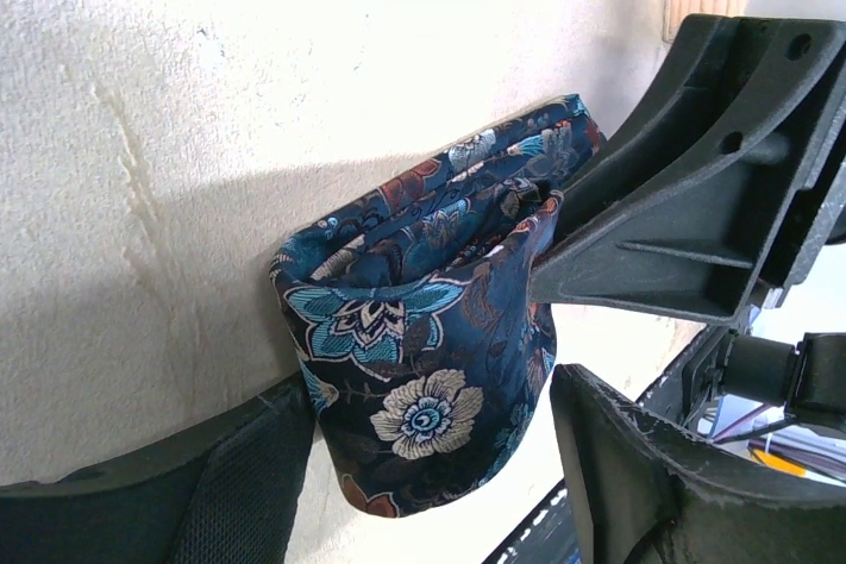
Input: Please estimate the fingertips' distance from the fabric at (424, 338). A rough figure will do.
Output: Roughly 4 cm.
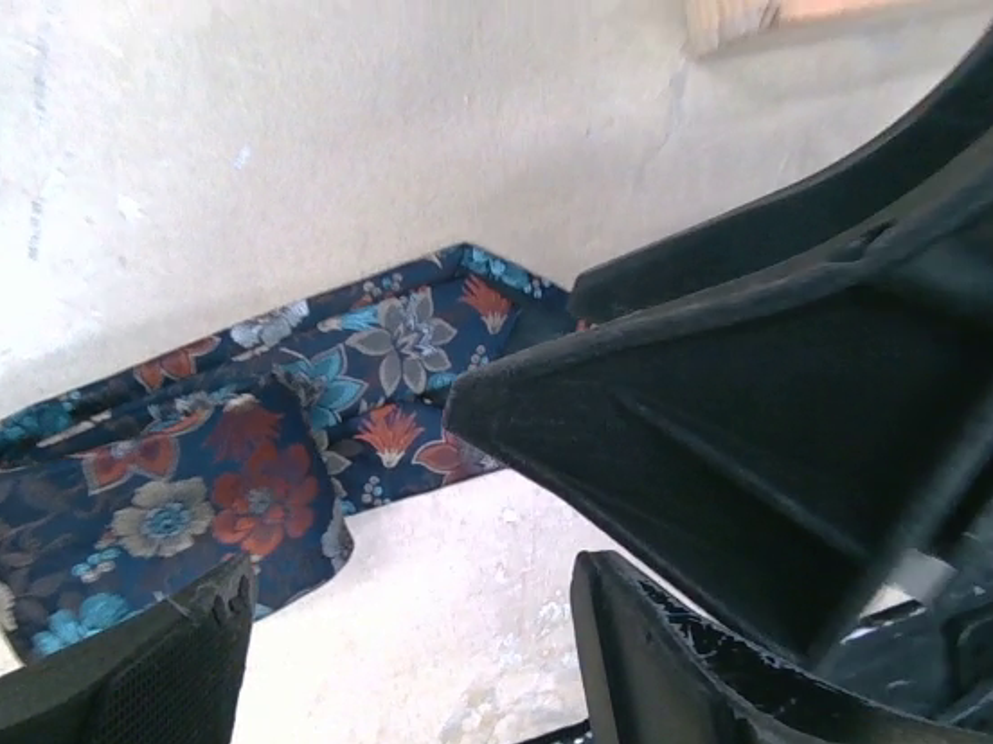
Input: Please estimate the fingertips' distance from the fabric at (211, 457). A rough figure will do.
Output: Roughly 8 cm.
